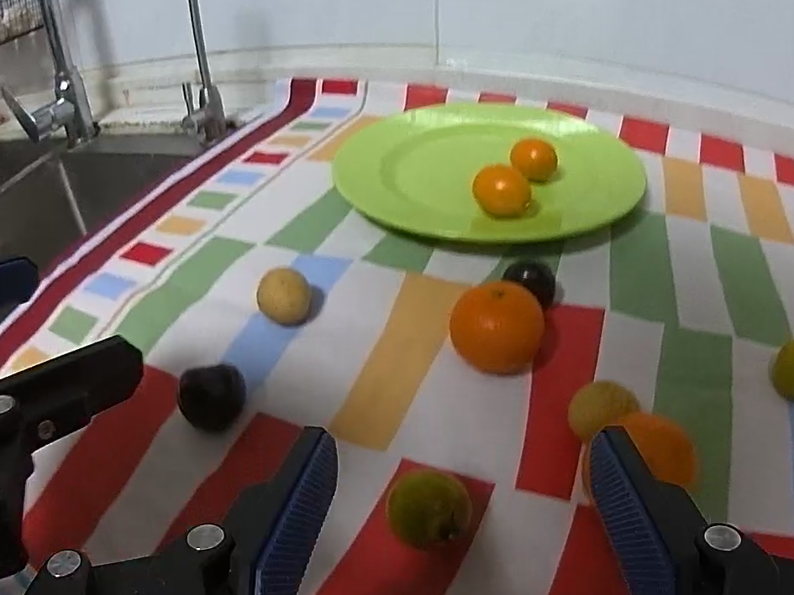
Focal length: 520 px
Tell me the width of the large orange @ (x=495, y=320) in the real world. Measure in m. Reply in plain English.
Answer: The large orange @ (x=495, y=320) has a width of 0.039 m.
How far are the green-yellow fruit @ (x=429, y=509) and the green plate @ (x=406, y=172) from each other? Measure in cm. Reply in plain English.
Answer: The green-yellow fruit @ (x=429, y=509) and the green plate @ (x=406, y=172) sit about 26.3 cm from each other.
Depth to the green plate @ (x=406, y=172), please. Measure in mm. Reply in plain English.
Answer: The green plate @ (x=406, y=172) appears at a camera distance of 361 mm.
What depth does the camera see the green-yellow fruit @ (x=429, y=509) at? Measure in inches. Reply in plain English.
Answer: The green-yellow fruit @ (x=429, y=509) appears at a camera distance of 5.9 in.
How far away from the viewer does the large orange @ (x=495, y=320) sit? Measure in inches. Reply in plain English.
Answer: The camera sees the large orange @ (x=495, y=320) at a depth of 8.2 in.
